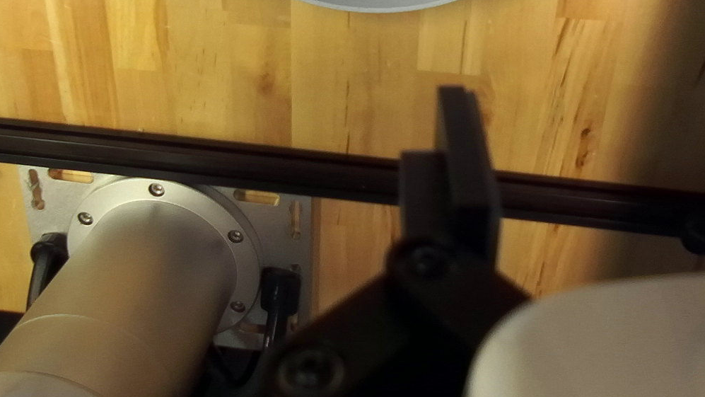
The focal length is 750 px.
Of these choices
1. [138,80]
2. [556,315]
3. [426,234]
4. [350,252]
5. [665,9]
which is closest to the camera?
[556,315]

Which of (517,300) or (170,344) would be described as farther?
(170,344)

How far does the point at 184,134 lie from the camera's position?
0.455 metres

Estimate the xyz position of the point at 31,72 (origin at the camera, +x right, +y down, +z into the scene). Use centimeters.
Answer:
(-19.0, -7.5, 44.8)

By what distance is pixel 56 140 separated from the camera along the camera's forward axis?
45.6cm

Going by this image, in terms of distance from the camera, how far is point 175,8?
0.412 meters

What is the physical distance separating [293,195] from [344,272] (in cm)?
6.6

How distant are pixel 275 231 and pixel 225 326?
8.0 cm

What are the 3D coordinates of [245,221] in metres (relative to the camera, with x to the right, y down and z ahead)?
(-0.067, 0.013, 0.475)

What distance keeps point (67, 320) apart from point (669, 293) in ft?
1.124

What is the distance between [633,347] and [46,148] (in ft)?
1.442

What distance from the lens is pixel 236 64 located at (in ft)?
1.395

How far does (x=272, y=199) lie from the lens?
18.42 inches

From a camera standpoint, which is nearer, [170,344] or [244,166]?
[170,344]

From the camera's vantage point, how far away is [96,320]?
373 millimetres

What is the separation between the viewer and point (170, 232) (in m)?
0.437

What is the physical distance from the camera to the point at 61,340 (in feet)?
1.180

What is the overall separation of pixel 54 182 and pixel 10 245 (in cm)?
7.4

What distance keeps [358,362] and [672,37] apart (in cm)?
34.4

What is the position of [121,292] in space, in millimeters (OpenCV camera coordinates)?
(-117, 47, 391)

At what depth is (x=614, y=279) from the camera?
461 mm

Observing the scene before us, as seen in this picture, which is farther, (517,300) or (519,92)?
(519,92)

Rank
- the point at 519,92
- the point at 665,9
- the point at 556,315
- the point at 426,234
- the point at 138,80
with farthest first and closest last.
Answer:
the point at 138,80
the point at 519,92
the point at 665,9
the point at 426,234
the point at 556,315
